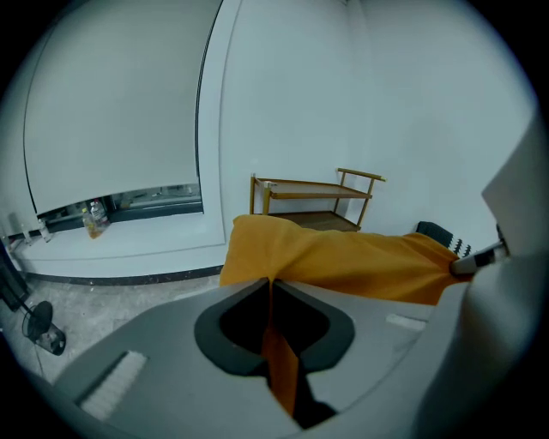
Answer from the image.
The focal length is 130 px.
In the real scene, the surface at (184,282) and the surface at (307,226) are separated by 88 cm, point to point.
The image puts the surface at (307,226) at a depth of 74 cm.
Of the pair the surface at (184,282) and the surface at (226,130), the one farther out is the surface at (184,282).
From the viewpoint of this photo, the surface at (342,132) is 75 cm away.
Measured from the camera, the surface at (178,261) is 68 cm away.
The scene depth at the surface at (299,207) is 87 cm.
The range from the camera to the surface at (240,174) is 63 cm.
